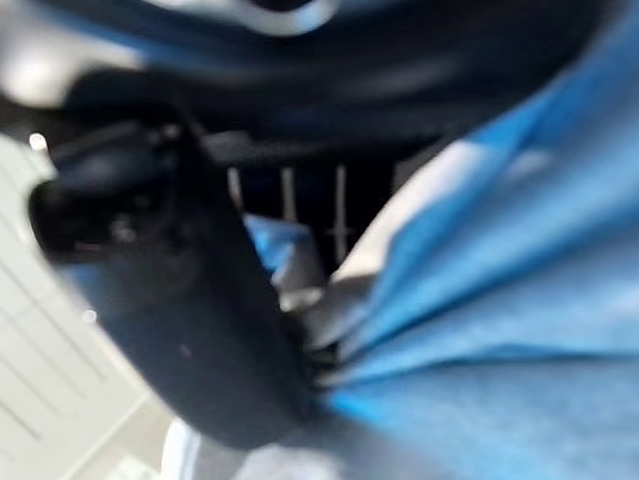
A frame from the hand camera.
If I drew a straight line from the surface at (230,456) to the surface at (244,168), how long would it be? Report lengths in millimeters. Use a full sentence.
Going straight from the surface at (230,456) to the surface at (244,168) covers 78 millimetres.
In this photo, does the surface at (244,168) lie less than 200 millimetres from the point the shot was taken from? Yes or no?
yes
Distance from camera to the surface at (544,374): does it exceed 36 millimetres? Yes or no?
yes
